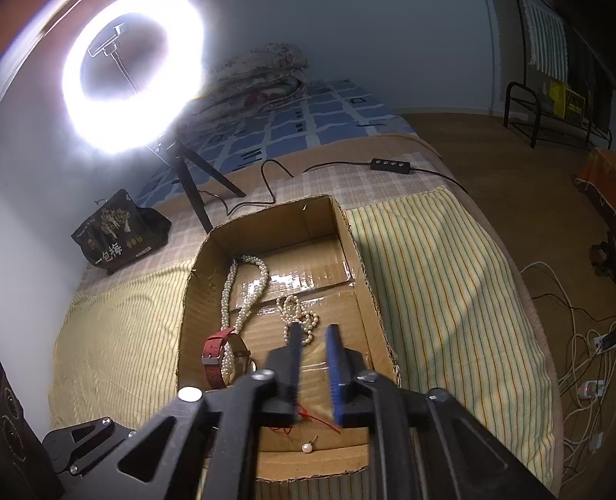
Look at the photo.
Of the black snack bag located at (119, 235) and pixel (493, 342), is the latter farther from the camera? (yes/no) No
Of the tripod located at (193, 185) and the pearl pendant located at (307, 447), is the latter farther from the camera? (yes/no) No
Of the red watch strap located at (216, 358) and pixel (142, 346), is the latter farther from the camera? (yes/no) Yes
Of pixel (157, 202) and pixel (403, 220), is the latter farther from the camera? (yes/no) No
Of pixel (341, 199) and pixel (164, 336), is the latter farther from the camera? (yes/no) No
camera to pixel (424, 357) distance pls
A rough figure will do. Write numbers in words. Seven inches
Judging from the image, how far is the tripod located at (193, 185) from the red watch strap located at (216, 358)? A rough figure will do. Write numbers in words. Twelve inches
Judging from the image, how far is the pearl pendant located at (307, 447) from the black snack bag located at (119, 235)? A rough figure will do. Write numbers in words. Twenty inches
